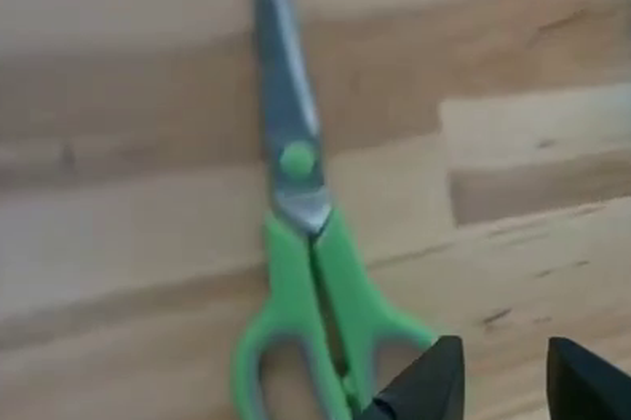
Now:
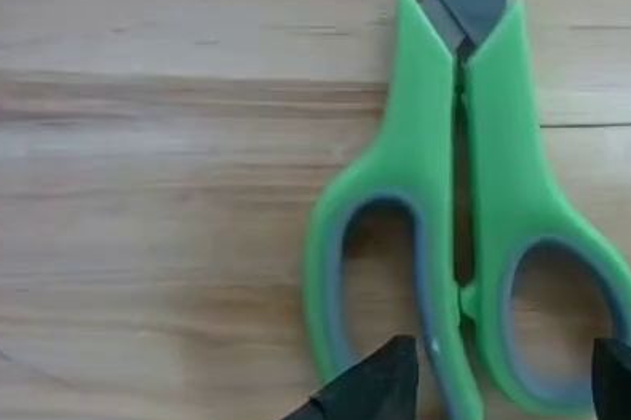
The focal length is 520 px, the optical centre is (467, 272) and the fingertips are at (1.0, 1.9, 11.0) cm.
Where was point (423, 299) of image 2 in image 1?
[319, 391]
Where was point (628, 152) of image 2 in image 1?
[426, 268]
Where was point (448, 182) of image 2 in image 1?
[317, 318]
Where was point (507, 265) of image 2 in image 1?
[367, 357]
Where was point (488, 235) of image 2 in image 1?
[349, 342]
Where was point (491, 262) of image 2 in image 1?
[357, 357]
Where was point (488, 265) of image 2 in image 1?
[355, 360]
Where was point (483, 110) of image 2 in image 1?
[330, 271]
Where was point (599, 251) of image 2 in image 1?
[423, 335]
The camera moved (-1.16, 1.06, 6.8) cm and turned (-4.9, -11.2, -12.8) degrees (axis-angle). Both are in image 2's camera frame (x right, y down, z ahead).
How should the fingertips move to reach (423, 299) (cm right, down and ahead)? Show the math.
In image 1: (319, 391)
Lens distortion: small
With the camera's turn undone = (319, 391) rotated by (4.9, 11.2, 12.8) degrees = (408, 319)
Parallax in y = 319 - 299 = 20 px
Pixels from centre = 319 - 272 = 47 px
Depth = (focal length · move down - pixels from centre · move ahead) / parallax = (520 · 1.06 - 47 · 6.8) / 20 = (551.2 - 319.6) / 20 = 231.6 / 20 = 11.6 cm
Right of the camera = (x - centre x) · depth / focal length = (423 - 467) · 11.6 / 520 = -1.0 cm
Down from the camera = (y - centre y) · depth / focal length = (299 - 272) · 11.6 / 520 = 0.6 cm
Offset = (right, down, depth) - fingertips = (-1.0, 0.6, 11.6) - (1.0, 1.9, 11.0) = (-2.0, -1.3, 0.6) cm
Between the fingers? maybe
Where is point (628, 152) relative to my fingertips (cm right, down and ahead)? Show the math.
In image 1: (426, 268)
Lens distortion: small
With the camera's turn undone = (426, 268) rotated by (4.9, 11.2, 12.8) degrees = (534, 226)
Parallax in x = 534 - 628 = -94 px
Pixels from centre = 534 - 467 = 67 px
Depth = (focal length · move right - pixels from centre · move ahead) / parallax = (520 · (-1.16) - 67 · 6.8) / (-94) = (-603.2 - 455.6) / (-94) = -1058.8 / (-94) = 11.3 cm
Right of the camera = (x - centre x) · depth / focal length = (628 - 467) · 11.3 / 520 = 3.5 cm
Down from the camera = (y - centre y) · depth / focal length = (152 - 272) · 11.3 / 520 = -2.6 cm
Offset = (right, down, depth) - fingertips = (3.5, -2.6, 11.3) - (1.0, 1.9, 11.0) = (2.5, -4.5, 0.3) cm
Between the fingers? no
